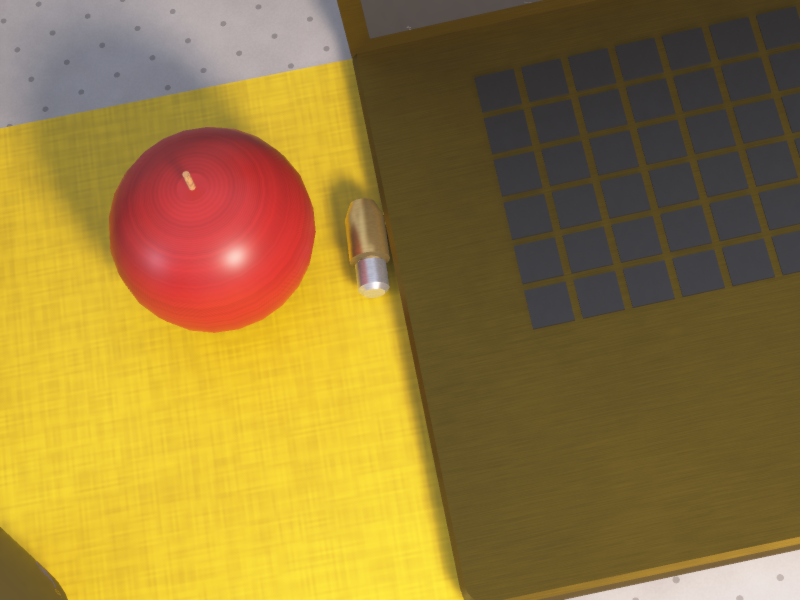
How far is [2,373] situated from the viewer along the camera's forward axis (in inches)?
29.20

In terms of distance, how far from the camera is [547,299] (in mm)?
713

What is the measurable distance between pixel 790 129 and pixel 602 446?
14.8 cm

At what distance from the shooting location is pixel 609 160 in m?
0.733

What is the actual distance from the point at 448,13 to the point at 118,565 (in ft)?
0.822

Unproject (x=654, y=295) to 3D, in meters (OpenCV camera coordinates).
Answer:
(0.095, -0.002, 0.709)

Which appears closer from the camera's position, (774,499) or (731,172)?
(774,499)

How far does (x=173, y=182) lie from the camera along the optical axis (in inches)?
26.98

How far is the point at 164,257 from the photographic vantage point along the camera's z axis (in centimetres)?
68.2

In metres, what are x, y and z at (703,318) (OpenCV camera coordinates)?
(0.113, 0.007, 0.704)

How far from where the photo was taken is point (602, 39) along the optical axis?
0.756 meters

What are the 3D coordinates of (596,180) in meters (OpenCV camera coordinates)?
(0.076, -0.046, 0.732)

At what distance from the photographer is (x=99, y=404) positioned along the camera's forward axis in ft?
2.401

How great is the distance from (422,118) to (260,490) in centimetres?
16.1

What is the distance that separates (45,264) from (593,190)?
0.220 metres

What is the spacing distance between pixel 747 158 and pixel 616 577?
0.173 metres

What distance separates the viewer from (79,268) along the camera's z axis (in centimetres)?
75.6

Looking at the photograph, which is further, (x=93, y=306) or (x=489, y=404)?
(x=93, y=306)

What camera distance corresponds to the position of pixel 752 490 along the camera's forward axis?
2.219ft

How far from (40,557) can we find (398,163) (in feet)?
0.669

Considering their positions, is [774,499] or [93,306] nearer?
[774,499]
